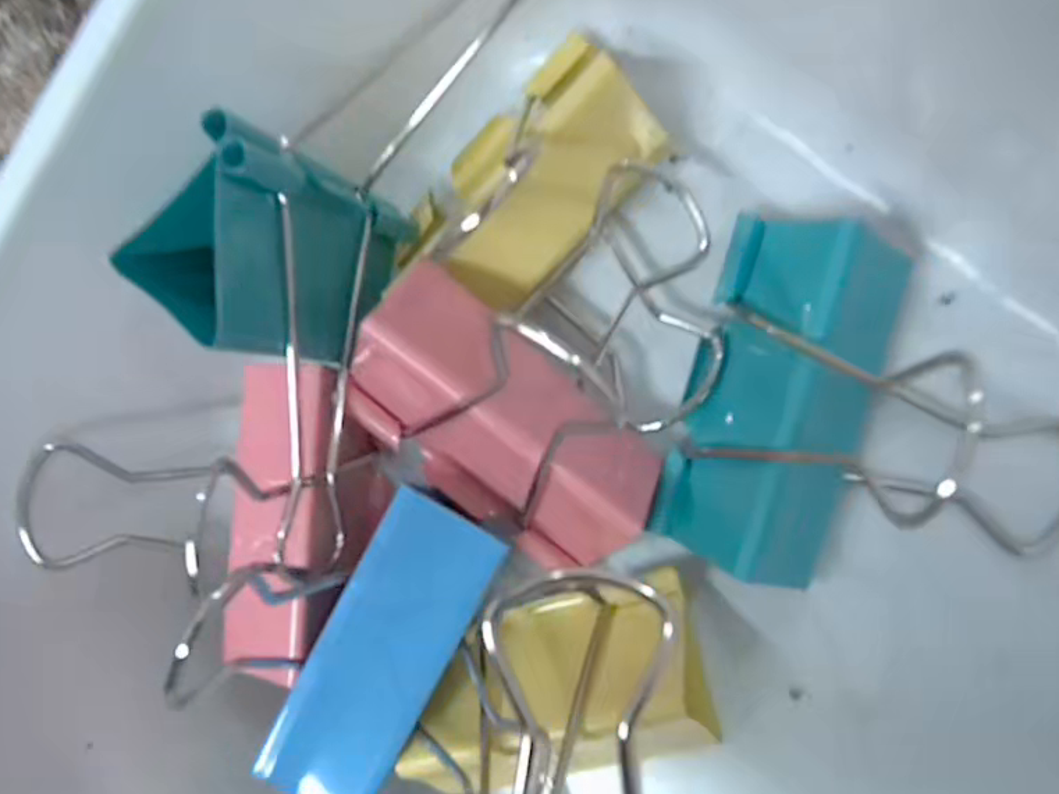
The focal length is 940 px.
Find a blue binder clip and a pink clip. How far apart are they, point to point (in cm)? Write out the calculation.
Blue binder clip: at (422, 579), depth: about 14.7 cm
Pink clip: at (422, 353), depth: about 13.7 cm
Difference in the image plane: about 3.2 cm
Depth difference = 14.7 - 13.7 = 1.0 cm
Total distance = sqrt(difference in the image plane^2 + depth difference^2) = sqrt(3.2^2 + 1.0^2) = 3.4 cm
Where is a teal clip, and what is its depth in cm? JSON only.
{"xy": [747, 509], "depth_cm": 13.8}
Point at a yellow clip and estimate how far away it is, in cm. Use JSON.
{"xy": [589, 127], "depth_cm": 14.7}
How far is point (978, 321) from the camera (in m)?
0.144
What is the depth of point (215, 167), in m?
0.123
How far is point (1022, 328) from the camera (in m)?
0.142
